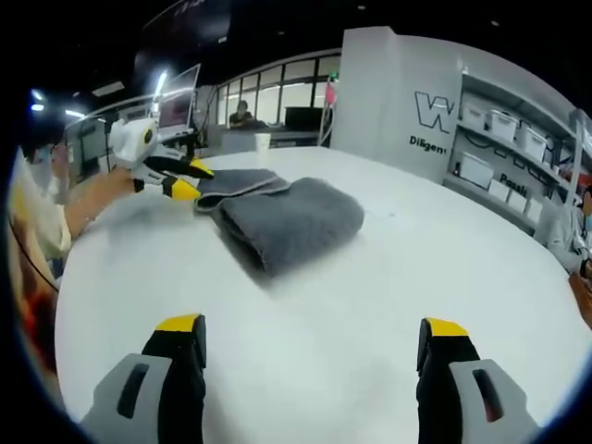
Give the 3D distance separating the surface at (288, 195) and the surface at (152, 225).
Somewhere around 24.6 cm.
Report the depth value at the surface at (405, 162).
Approximately 221.0 cm.
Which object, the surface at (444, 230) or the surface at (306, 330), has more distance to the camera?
The surface at (444, 230) is more distant.
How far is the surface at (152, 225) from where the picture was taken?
Roughly 26.2 cm.
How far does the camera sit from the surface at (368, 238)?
Depth: 29.3 cm.
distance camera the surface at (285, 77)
About 338.7 cm from the camera.
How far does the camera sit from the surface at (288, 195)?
The depth is 28.8 cm.
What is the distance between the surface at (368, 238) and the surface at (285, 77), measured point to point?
Close to 467.9 cm.
